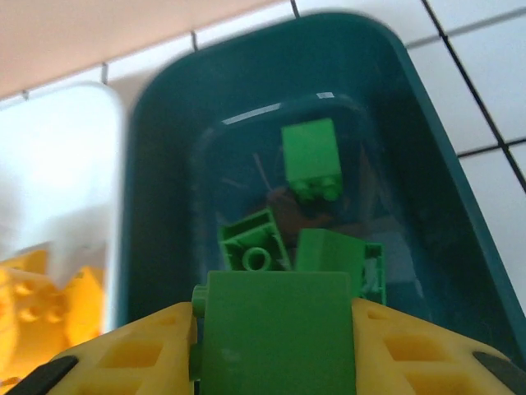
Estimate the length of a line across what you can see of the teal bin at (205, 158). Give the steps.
True size ≈ 17.6 cm
Edge pixels: (126, 158), (472, 194)
Apparent size = √((472 - 126)² + (194 - 158)²) = 348 px
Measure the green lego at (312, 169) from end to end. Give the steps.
True size ≈ 4.7 cm
Edge pixels: (305, 123), (317, 197)
Apparent size = √((317 - 305)² + (197 - 123)²) = 75 px
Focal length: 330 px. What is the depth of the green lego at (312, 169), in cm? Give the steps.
Distance = focal length × true size / apparent size = 330 × 4.7 / 75 = 20.7 cm
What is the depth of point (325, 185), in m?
0.19
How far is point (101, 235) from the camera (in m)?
0.25
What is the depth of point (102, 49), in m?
0.32
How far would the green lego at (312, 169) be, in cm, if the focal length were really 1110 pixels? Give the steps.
Distance = focal length × true size / apparent size = 1110 × 4.7 / 75 = 69.6 cm
